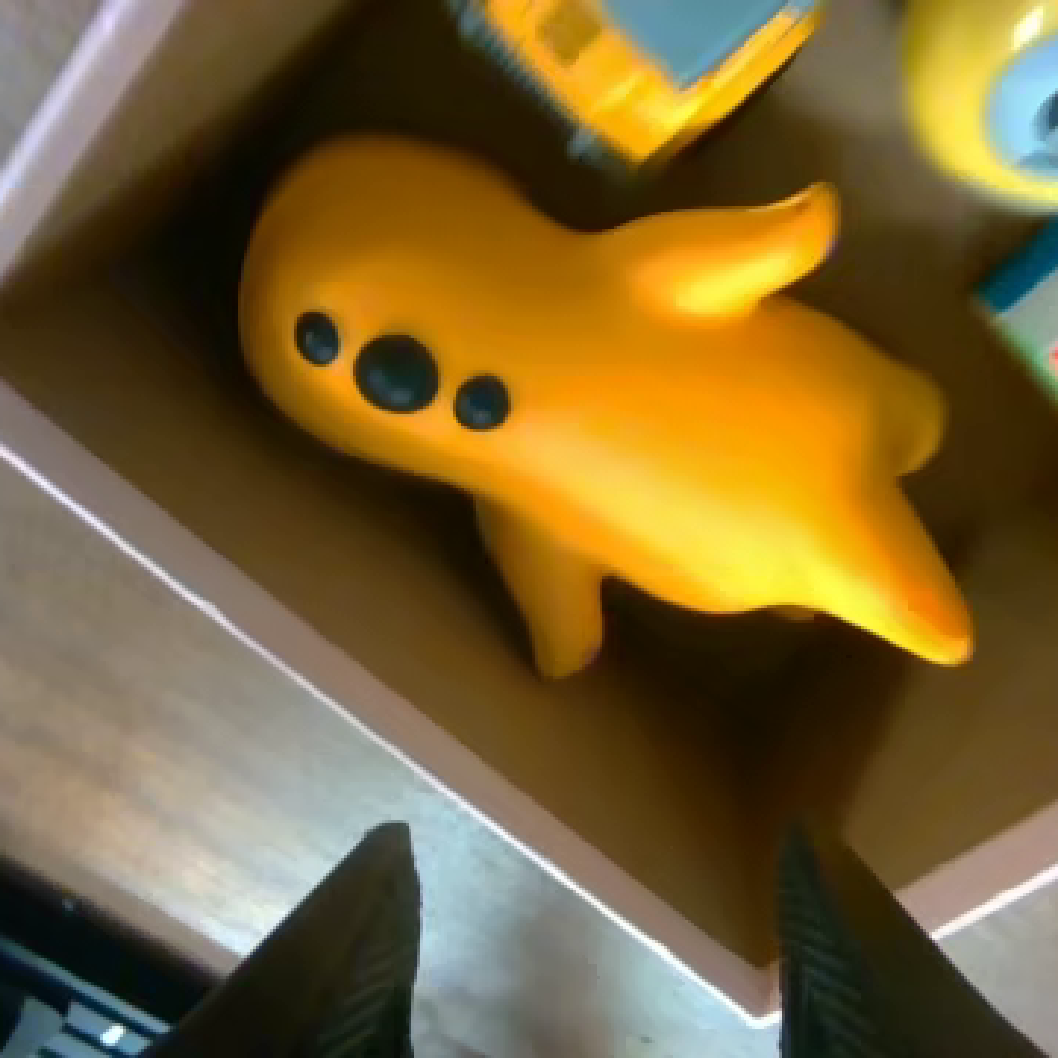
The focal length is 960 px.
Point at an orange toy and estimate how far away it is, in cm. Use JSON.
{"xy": [680, 436], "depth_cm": 17.3}
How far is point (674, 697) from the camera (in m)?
0.25
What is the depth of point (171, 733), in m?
0.29
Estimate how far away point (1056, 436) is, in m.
0.23
